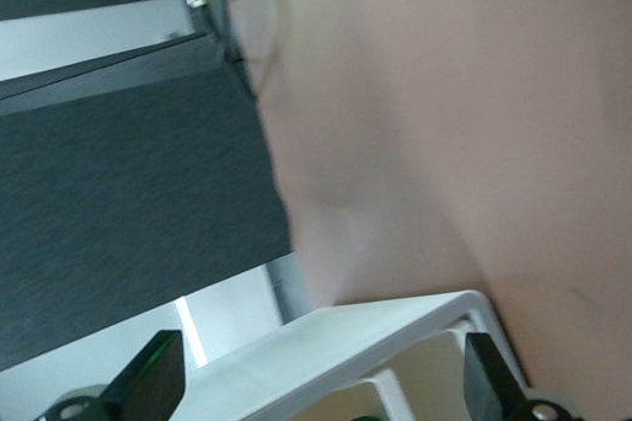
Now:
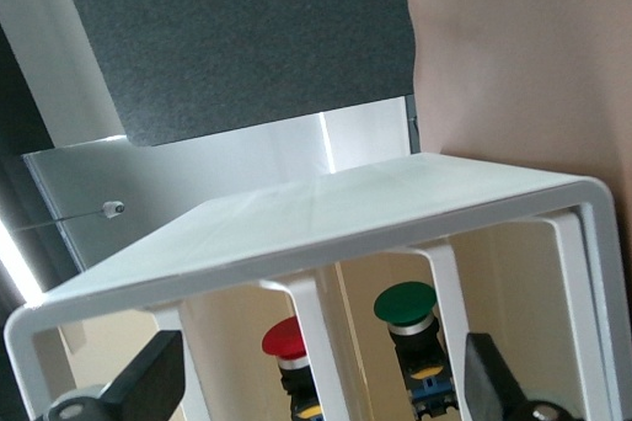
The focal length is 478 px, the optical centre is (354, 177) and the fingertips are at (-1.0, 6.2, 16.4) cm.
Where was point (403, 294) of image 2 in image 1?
out of view
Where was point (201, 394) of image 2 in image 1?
out of view
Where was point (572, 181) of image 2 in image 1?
[458, 296]
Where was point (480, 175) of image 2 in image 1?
[387, 310]
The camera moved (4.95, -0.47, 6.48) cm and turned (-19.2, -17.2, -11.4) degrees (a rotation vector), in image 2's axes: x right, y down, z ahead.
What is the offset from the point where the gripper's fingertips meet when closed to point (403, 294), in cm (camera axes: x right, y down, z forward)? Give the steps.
Match in image 1: out of view, so can't triangulate
Depth by eye: about 28.9 cm
Right of the camera = (x - centre x) * depth / focal length = (403 - 354) * 28.9 / 478 = 3.0 cm
Down from the camera = (y - centre y) * depth / focal length = (294 - 177) * 28.9 / 478 = 7.1 cm
Offset = (right, down, depth) - fingertips = (3.0, 7.1, 28.9) - (-1.0, 6.2, 16.4) = (4.0, 0.9, 12.5) cm
Between the fingers? no
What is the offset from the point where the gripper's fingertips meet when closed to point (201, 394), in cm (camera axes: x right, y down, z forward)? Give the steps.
Match in image 1: out of view, so can't triangulate
Depth by eye: about 22.5 cm
Right of the camera = (x - centre x) * depth / focal length = (201 - 354) * 22.5 / 478 = -7.2 cm
Down from the camera = (y - centre y) * depth / focal length = (394 - 177) * 22.5 / 478 = 10.2 cm
Offset = (right, down, depth) - fingertips = (-7.2, 10.2, 22.5) - (-1.0, 6.2, 16.4) = (-6.2, 4.0, 6.1) cm
Between the fingers? no
